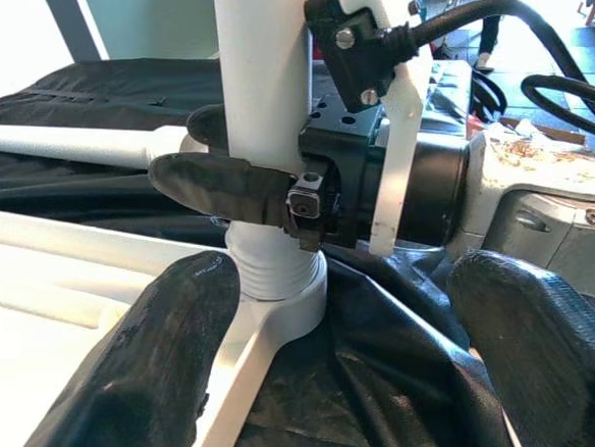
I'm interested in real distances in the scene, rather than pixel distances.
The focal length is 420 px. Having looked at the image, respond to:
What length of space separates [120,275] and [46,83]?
2.162ft

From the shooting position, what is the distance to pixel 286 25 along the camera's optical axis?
145mm

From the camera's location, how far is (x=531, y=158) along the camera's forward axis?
14.6 centimetres

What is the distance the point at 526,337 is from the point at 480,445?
0.14m

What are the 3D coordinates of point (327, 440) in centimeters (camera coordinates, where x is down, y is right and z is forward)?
(10.8, 1.5, 20.4)

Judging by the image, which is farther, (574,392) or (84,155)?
(84,155)

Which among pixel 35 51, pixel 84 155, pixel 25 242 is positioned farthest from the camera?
pixel 35 51

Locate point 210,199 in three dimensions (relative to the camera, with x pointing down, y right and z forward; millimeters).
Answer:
(-10, -37, 179)

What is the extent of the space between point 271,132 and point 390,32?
0.06m

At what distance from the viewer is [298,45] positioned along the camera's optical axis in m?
0.15

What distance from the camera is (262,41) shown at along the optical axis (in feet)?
0.48

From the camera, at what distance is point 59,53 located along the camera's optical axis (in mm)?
783

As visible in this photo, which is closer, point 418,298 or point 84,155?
point 418,298

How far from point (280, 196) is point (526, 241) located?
0.09 metres

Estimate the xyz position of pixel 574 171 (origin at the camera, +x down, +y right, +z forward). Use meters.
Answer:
(-0.018, 0.097, 0.141)

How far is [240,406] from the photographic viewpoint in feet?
0.69

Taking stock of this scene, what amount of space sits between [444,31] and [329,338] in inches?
7.02

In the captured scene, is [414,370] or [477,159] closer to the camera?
[477,159]

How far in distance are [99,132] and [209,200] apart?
1.126 ft

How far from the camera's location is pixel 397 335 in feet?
0.73

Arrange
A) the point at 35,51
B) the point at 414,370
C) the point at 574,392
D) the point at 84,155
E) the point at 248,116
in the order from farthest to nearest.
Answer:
the point at 35,51 → the point at 84,155 → the point at 414,370 → the point at 248,116 → the point at 574,392

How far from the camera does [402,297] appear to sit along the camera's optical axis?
258 mm

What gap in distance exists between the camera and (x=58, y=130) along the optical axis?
1.605ft
